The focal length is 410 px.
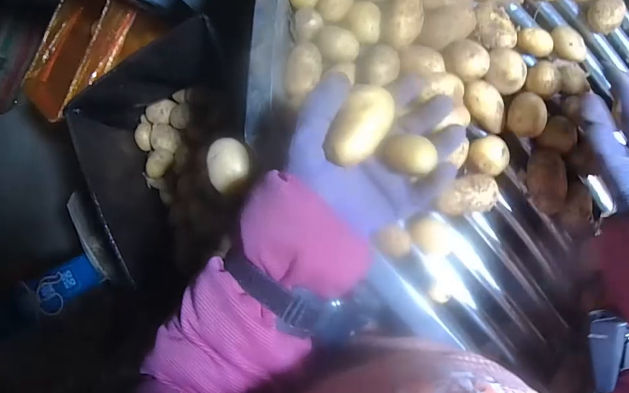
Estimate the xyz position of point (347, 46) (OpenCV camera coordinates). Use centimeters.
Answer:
(2.6, -14.1, 36.4)

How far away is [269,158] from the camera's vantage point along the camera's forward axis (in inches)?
14.08

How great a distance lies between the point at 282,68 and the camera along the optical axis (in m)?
0.37

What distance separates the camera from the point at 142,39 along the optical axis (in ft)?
2.90

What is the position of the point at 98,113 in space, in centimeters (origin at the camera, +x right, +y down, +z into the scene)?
(-36.0, -14.1, 59.0)

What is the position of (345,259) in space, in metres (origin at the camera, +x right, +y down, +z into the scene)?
(0.022, 0.044, 0.281)

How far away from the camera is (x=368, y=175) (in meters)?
0.29

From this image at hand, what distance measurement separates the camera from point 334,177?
0.28 m

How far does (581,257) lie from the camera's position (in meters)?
0.36

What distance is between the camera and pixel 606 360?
230mm

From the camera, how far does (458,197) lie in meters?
0.35

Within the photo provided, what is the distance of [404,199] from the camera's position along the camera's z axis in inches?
11.56
